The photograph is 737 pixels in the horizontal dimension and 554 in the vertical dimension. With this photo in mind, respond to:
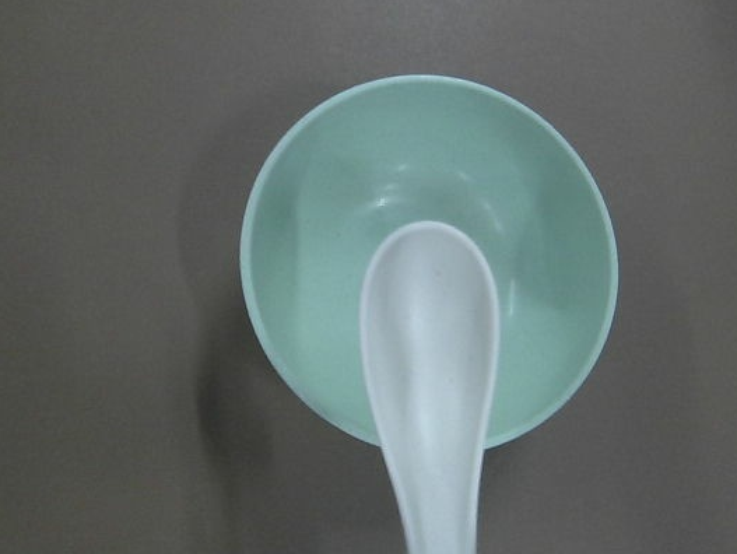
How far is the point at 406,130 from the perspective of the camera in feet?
0.81

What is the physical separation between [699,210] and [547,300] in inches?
4.30

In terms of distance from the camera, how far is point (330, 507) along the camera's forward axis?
25.2 centimetres

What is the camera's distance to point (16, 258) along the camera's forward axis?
253 mm

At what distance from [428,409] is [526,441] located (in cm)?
13.8

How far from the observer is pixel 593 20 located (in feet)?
1.03

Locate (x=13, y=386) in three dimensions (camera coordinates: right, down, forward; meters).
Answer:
(-0.130, 0.040, 0.244)

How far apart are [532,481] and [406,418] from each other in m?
0.14

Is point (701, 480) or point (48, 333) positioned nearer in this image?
point (48, 333)

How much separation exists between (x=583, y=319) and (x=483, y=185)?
0.223 ft

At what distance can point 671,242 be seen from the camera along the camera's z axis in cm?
29.7

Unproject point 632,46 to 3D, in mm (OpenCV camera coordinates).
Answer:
(129, -112, 313)

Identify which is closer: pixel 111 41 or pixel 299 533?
pixel 299 533

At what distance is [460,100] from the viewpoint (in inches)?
9.35

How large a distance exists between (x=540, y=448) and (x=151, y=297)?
170mm

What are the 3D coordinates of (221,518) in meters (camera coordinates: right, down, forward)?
(-0.055, 0.091, 0.246)

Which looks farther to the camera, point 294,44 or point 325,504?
point 294,44

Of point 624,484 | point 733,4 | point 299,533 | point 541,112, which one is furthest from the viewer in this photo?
point 733,4

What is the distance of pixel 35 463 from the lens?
0.24 m

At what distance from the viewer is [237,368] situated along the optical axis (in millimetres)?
257

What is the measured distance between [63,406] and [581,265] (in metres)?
0.20

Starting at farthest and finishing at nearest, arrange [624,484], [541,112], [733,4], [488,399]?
[733,4], [541,112], [624,484], [488,399]

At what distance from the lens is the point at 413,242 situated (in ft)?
0.55
